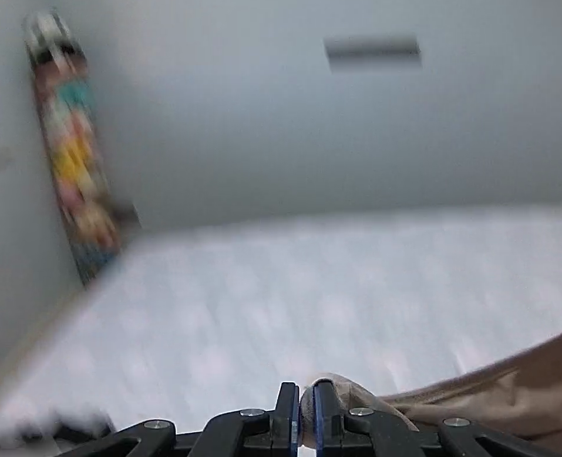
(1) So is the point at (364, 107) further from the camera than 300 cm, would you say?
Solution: no
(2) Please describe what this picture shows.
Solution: A black gripper is positioned at a piece of brownish fabric in front of a broad, pale, patterned surface, with a plain wall and a colourful, blurred column of items in the background.
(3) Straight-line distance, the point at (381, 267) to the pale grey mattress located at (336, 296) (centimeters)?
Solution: 17.3 cm
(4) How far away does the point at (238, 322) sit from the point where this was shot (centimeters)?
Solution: 88.3 cm
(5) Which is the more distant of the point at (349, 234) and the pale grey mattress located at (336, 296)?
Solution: the point at (349, 234)
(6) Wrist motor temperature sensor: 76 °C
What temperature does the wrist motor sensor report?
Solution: 76 °C
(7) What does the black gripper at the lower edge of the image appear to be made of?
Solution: It appears to be made of plastic, with metal screws.
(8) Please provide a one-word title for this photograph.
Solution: Grasping
